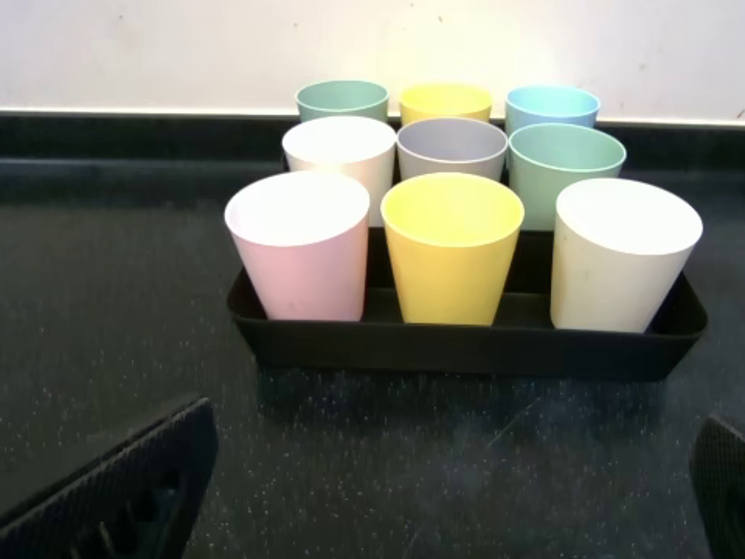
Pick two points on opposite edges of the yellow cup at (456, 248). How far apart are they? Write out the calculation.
True span ≈ 6.4 cm
Edge pixels: (388, 248), (512, 248)
Span in the image = 512 − 388 = 124 px
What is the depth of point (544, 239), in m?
0.316
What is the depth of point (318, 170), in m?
0.310
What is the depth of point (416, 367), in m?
0.284
